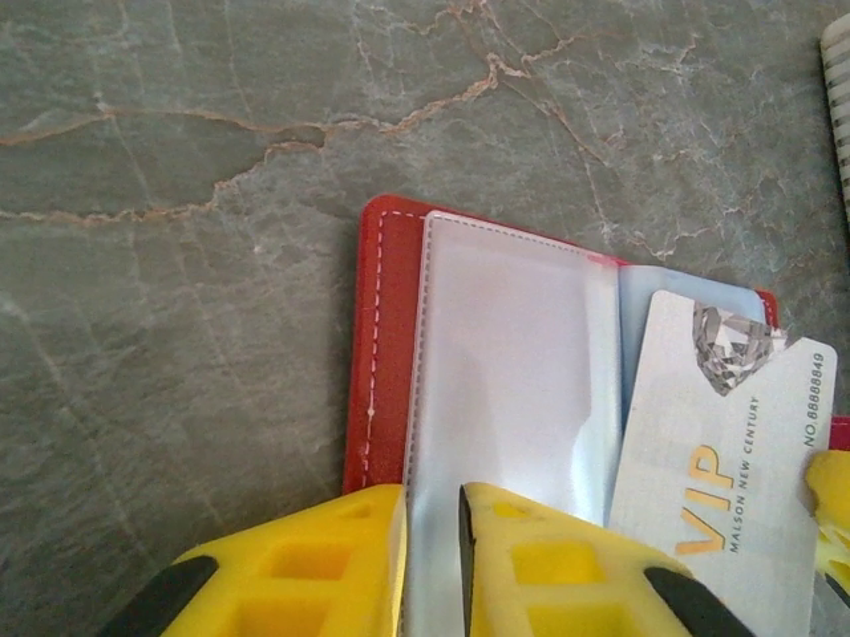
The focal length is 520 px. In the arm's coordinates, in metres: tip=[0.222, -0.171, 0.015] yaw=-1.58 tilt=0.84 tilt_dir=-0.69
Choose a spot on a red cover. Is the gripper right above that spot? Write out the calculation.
Red cover: at (379, 345)
Where the gripper would land: (422, 512)
Error right in the image ≈ -0.009 m
Error up in the image ≈ 0.030 m
Image right, in the arm's axes = (cos(yaw), sin(yaw)) = (cos(-1.58), sin(-1.58)) = (-0.009, -1.000)
Image up, in the arm's axes = (-sin(yaw), cos(yaw)) = (1.000, -0.009)
Move = error right × image right + error up × image up = -0.009 × (-0.009, -1.000) + 0.030 × (1.000, -0.009) = (0.030, 0.009) m
Target = tip + move = (0.222, -0.171) + (0.030, 0.009) = (0.252, -0.162) m
Length of the move = √(0.030² + 0.009²) = 0.031 m
Lined up (within 0.02 m)? 0.031 ≥ 0.02, so no
